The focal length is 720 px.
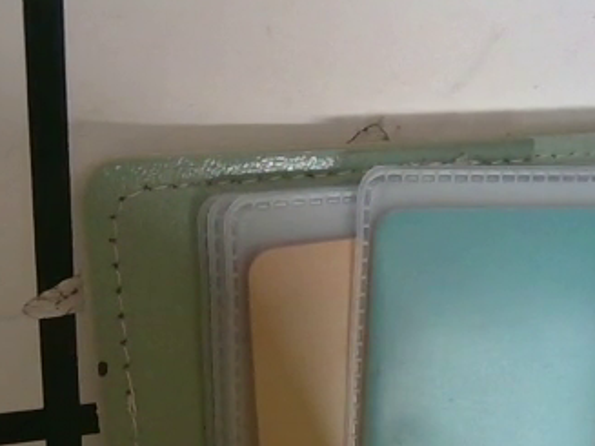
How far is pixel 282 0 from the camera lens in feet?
0.274

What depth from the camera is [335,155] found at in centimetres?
8.9

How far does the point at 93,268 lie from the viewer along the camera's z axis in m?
0.081

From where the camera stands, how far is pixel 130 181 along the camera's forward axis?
0.081 metres

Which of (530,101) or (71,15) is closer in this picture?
(71,15)

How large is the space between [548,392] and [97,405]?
58 millimetres

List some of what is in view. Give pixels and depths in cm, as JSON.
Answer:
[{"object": "pale orange card", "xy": [304, 363], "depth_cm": 8.7}, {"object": "teal credit card", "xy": [504, 363], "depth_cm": 9.1}]

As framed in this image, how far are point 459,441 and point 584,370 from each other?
0.066ft

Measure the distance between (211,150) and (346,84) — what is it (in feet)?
0.060

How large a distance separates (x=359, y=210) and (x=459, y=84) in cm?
2.2

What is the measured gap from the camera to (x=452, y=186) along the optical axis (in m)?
0.087

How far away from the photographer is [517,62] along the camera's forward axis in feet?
0.312

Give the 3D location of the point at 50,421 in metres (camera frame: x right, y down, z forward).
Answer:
(-0.029, 0.023, 0.083)

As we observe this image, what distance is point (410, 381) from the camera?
8.8 cm

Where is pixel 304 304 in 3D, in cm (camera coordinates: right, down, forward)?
(0.1, 1.0, 8.5)

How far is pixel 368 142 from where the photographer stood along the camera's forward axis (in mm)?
90
